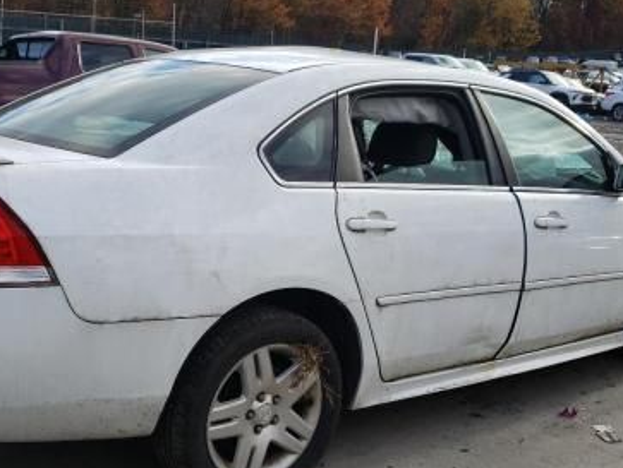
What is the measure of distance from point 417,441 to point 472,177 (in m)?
1.16

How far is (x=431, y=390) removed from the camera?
148 inches

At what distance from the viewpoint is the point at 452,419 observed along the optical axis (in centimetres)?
431

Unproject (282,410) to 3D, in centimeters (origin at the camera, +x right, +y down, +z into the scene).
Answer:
(-10, 63, 328)

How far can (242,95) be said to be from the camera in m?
3.33

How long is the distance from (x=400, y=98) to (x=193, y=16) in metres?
72.3

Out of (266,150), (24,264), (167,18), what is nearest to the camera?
(24,264)

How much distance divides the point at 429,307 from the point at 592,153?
1559mm

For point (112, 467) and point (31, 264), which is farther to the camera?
point (112, 467)

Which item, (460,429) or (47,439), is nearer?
(47,439)

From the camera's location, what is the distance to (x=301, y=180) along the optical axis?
328 cm

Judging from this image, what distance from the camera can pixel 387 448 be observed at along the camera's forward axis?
12.8 ft

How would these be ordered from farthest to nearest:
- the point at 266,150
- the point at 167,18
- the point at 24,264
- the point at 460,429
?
the point at 167,18
the point at 460,429
the point at 266,150
the point at 24,264

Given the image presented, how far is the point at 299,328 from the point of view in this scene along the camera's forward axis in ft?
10.5

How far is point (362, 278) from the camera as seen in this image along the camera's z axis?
11.0ft

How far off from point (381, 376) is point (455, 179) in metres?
0.89

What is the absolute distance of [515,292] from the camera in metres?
3.96

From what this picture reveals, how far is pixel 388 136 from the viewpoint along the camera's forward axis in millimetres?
3740

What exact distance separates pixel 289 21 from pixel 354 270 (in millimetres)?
76880

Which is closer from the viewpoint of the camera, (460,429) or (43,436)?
(43,436)

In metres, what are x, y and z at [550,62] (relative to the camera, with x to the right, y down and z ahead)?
(19.93, -14.30, 79.47)

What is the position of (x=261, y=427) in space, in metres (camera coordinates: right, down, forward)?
(-0.18, 0.69, 3.23)

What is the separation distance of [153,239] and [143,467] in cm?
116
